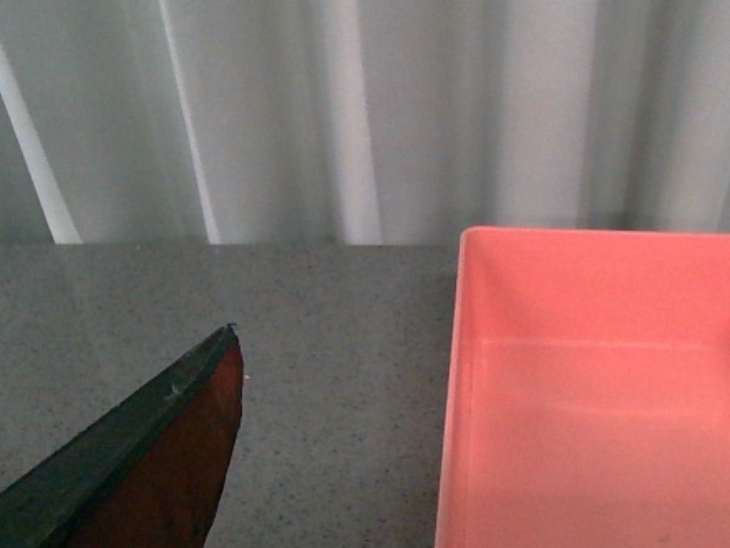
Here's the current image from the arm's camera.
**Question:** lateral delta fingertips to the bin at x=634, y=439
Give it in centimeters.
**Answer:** right by 11.7 cm

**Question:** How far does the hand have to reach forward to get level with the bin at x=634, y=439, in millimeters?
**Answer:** 236 mm

